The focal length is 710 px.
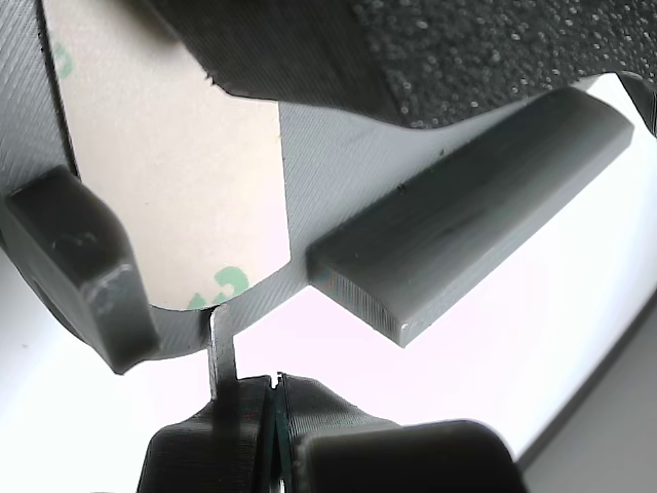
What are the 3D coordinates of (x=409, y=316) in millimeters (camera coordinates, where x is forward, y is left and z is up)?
(110, -11, -8)

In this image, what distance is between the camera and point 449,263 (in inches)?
4.62

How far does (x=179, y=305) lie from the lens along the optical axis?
100mm

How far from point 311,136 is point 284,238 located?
17 mm

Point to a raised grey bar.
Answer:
(472,215)

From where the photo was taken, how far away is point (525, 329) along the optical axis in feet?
1.370

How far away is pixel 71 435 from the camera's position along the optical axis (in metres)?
0.174

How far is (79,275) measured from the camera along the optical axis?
0.060 meters

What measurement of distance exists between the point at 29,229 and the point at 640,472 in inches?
29.70

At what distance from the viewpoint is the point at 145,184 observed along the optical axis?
85 mm

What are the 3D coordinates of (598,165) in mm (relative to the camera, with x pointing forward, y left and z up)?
(147, -58, 22)

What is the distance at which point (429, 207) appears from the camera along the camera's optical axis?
0.414 feet

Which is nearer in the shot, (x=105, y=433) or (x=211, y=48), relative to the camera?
(x=211, y=48)

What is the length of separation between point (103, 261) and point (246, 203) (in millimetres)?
40

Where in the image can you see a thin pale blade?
[220,354]

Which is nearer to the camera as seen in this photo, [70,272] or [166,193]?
[70,272]

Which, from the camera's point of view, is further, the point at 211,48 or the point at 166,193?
the point at 166,193

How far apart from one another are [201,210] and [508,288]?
0.934 feet

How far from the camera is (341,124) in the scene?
10.8 cm
